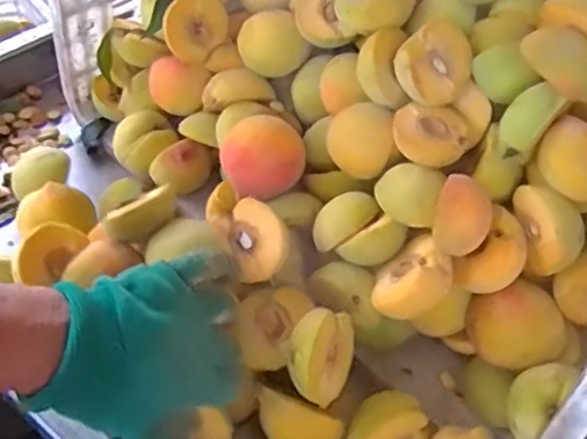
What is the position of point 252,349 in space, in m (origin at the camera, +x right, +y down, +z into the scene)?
(-0.028, 0.088, 0.472)

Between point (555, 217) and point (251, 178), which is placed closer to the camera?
point (555, 217)

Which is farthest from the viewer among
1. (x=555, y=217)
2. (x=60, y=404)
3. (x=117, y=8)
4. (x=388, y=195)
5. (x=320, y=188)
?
(x=117, y=8)

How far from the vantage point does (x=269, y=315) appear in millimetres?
477

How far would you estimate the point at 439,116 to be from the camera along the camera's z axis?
469 millimetres

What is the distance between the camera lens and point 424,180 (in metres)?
0.463

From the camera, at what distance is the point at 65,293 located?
0.377 metres

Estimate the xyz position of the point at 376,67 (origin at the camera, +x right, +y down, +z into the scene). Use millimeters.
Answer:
(62, -113, 478)

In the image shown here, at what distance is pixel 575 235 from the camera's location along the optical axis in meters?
0.421

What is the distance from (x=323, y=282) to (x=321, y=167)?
10.2 cm

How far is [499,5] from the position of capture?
0.471m

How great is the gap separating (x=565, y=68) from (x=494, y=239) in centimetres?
11.8

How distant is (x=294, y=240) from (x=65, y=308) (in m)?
0.191

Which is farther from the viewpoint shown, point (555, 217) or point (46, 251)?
point (46, 251)

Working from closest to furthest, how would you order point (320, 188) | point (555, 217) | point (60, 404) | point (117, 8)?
point (60, 404), point (555, 217), point (320, 188), point (117, 8)

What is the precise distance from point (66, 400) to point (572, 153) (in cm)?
33.4

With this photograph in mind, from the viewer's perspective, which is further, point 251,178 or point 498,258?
point 251,178

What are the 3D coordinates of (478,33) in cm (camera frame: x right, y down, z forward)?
(14.1, -14.2, 48.6)

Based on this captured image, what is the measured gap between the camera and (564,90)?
409mm

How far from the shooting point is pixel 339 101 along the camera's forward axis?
510 mm

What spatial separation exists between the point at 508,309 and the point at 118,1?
0.456m

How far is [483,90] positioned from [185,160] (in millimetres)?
253

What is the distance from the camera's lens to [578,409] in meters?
0.372
